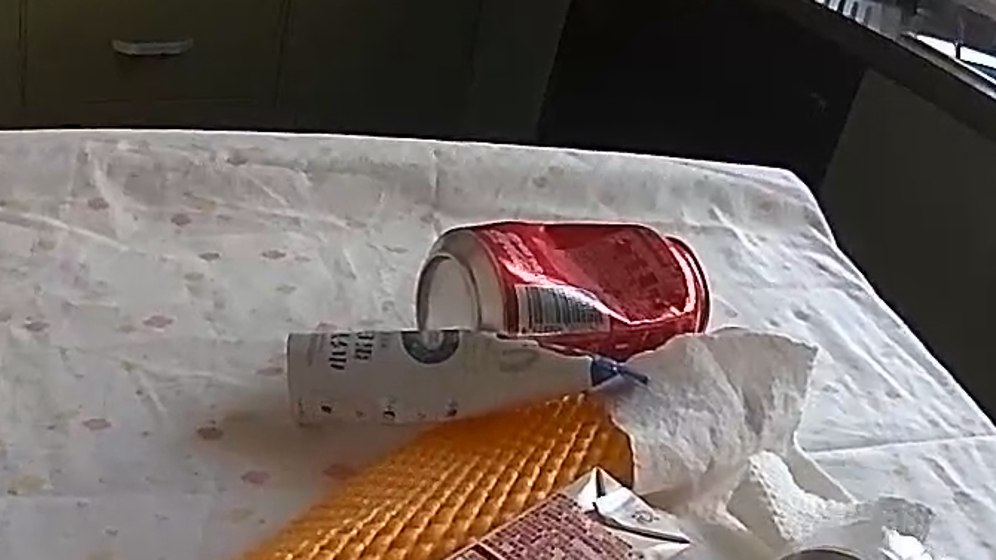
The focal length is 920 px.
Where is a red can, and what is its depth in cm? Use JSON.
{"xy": [570, 285], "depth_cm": 33.6}
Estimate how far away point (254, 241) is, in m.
0.422
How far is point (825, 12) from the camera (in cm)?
100.6
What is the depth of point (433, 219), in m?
0.470
